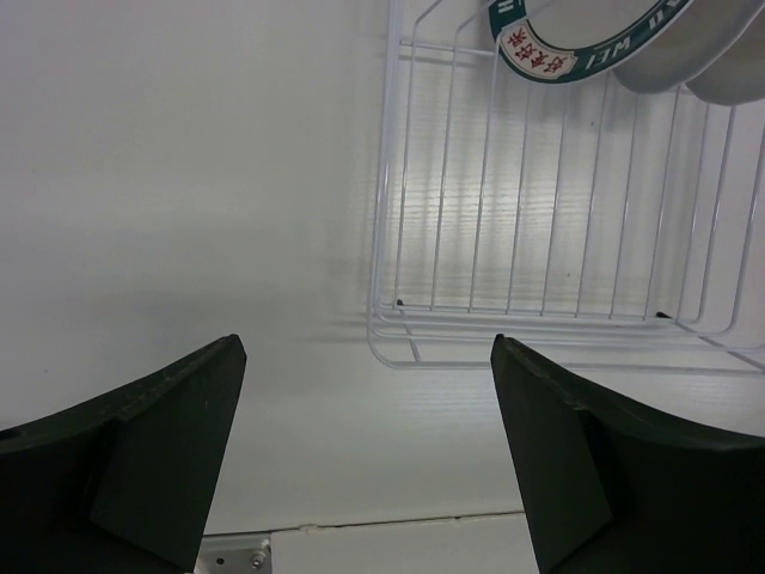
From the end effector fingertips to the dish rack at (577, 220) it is 11.9 inches.
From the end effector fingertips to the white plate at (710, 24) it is 10.6 inches.
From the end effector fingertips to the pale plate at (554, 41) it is 10.5 inches.
